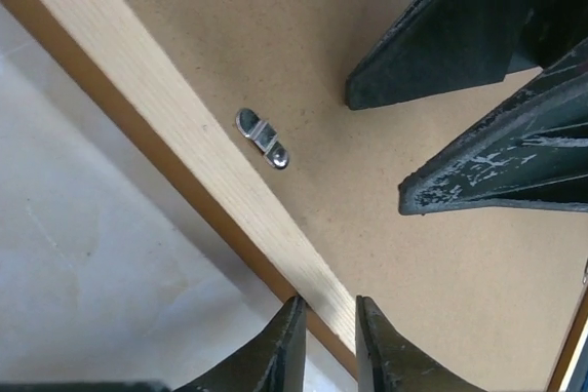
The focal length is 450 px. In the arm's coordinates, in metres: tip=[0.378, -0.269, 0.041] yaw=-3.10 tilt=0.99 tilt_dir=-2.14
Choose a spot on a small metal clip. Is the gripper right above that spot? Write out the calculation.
Small metal clip: pixel (253, 127)
Spot straight below the gripper: (319, 300)
Offset right in the image ≈ -0.020 m
Offset up in the image ≈ 0.057 m
Image right, in the arm's axes = (cos(yaw), sin(yaw)) = (cos(-3.10), sin(-3.10)) = (-0.999, -0.042)
Image up, in the arm's axes = (-sin(yaw), cos(yaw)) = (0.042, -0.999)
Move = offset right × image right + offset up × image up = -0.020 × (-0.999, -0.042) + 0.057 × (0.042, -0.999) = (0.022, -0.056) m
Goal = tip + move = (0.378, -0.269) + (0.022, -0.056) = (0.400, -0.325) m
Distance to move = √(0.022² + (-0.056)²) = 0.060 m
Lined up (within 0.02 m)? 0.060 ≥ 0.02, so no
